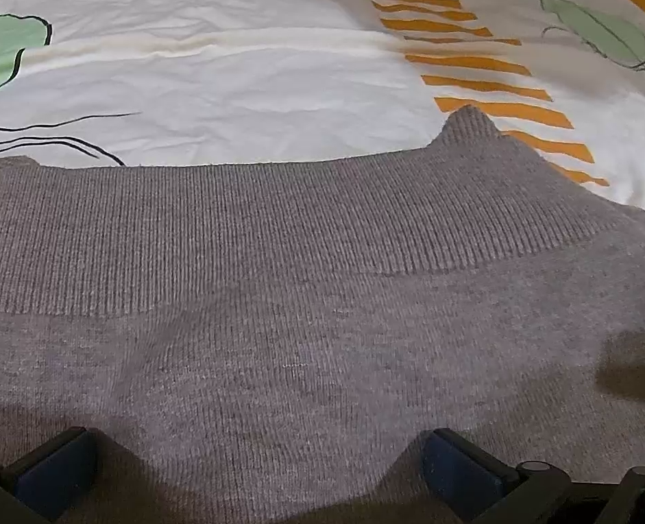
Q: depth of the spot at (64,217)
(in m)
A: 0.178
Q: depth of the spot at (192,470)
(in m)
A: 0.124
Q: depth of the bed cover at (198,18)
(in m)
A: 0.356
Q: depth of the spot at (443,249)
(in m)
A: 0.189
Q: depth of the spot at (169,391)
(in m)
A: 0.137
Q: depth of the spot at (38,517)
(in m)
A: 0.068
